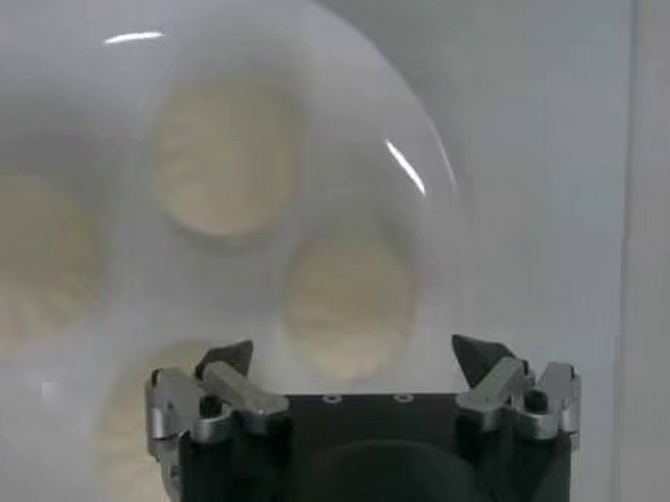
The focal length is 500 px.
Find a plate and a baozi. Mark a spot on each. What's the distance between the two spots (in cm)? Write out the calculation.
Plate: at (444, 176), depth ≈ 30.2 cm
Baozi: at (225, 156), depth ≈ 26.8 cm
Gap across the image ≈ 12.6 cm
Depth gap = 30.2 - 26.8 = 3.4 cm
Total distance = √(gap across the image² + depth gap²) = √(12.6² + 3.4²) = 13.1 cm
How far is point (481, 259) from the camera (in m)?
0.336
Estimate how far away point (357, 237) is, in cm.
29.7
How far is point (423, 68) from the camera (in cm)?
32.0
